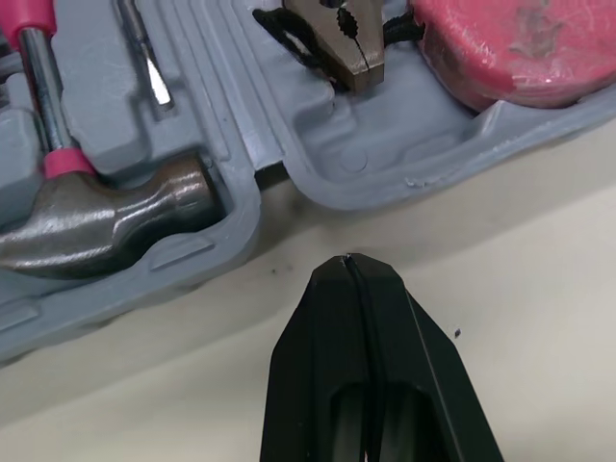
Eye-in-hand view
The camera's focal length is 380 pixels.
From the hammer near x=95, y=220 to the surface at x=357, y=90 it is 0.08 meters.
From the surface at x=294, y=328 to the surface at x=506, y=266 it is 0.07 meters.
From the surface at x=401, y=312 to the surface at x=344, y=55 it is 0.07 meters.
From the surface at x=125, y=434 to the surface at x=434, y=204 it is 0.11 meters.
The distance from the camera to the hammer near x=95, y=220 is 0.10 meters.
